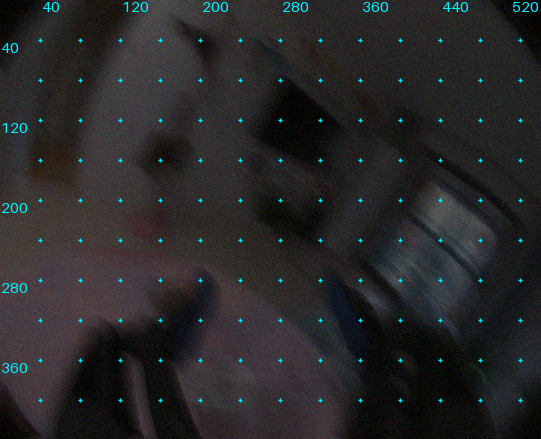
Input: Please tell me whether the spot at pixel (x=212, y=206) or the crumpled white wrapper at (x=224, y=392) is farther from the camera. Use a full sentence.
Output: Of the spot at pixel (x=212, y=206) and the crumpled white wrapper at (x=224, y=392), the one with the larger depth is the spot at pixel (x=212, y=206).
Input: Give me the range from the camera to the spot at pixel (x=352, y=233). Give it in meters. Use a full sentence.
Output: From the look of it, the spot at pixel (x=352, y=233) is 2.62 m from the camera.
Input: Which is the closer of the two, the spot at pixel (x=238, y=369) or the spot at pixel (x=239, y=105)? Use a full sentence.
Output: Looking at the spot at pixel (x=238, y=369) and the spot at pixel (x=239, y=105), the camera sits closer to the spot at pixel (x=238, y=369).
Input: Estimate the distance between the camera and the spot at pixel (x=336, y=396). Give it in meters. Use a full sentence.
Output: From the viewpoint of this photo, the spot at pixel (x=336, y=396) is 0.23 m away.
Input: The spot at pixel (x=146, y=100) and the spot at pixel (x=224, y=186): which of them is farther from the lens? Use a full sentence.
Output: Looking at the spot at pixel (x=146, y=100) and the spot at pixel (x=224, y=186), the one further back is the spot at pixel (x=224, y=186).
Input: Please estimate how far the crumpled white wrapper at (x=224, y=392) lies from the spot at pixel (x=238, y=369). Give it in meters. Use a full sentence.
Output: Between the crumpled white wrapper at (x=224, y=392) and the spot at pixel (x=238, y=369), the distance is 0.04 m.
